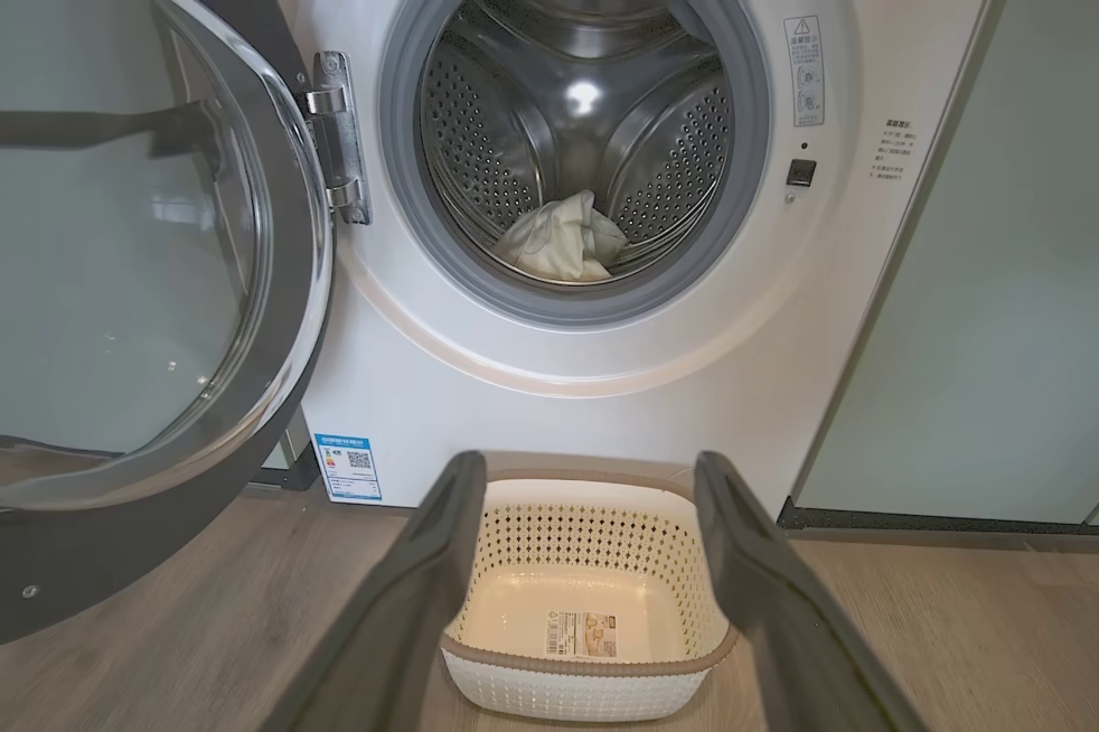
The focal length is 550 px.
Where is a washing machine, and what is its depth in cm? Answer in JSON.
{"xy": [738, 115], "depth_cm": 45.2}
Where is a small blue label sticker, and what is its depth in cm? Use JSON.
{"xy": [345, 451], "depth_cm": 68.1}
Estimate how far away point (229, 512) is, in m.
0.76
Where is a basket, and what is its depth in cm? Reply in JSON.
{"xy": [589, 636], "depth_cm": 63.0}
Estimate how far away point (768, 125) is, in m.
0.45
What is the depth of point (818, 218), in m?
0.50
